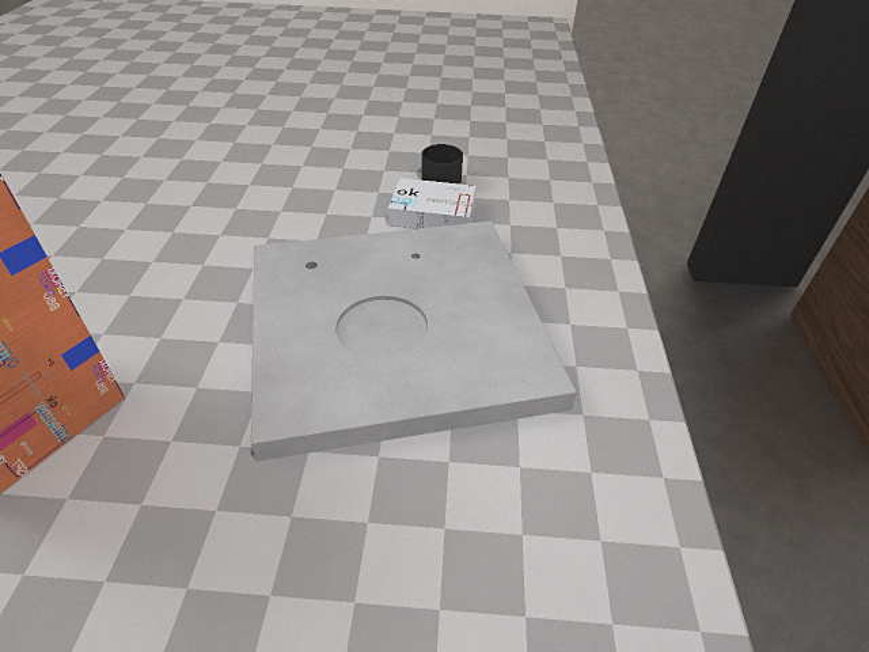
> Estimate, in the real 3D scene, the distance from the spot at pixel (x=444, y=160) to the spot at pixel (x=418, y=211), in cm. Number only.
8
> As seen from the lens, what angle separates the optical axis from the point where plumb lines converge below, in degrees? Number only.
46
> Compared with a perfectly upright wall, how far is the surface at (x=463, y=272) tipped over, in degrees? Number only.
90
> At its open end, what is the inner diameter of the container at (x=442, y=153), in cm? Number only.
3
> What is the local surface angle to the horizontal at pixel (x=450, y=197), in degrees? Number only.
0
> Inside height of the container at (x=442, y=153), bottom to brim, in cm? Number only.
2
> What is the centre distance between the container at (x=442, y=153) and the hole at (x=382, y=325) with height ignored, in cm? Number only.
19
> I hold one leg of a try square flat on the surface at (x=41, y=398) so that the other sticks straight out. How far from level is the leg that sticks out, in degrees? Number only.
0
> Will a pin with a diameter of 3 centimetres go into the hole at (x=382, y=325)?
yes
